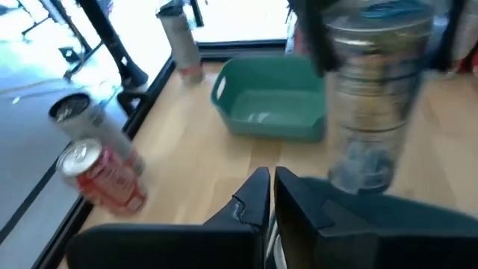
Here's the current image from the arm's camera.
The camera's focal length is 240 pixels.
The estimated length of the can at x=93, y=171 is 0.129 m.
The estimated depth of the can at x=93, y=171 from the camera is 0.288 m.
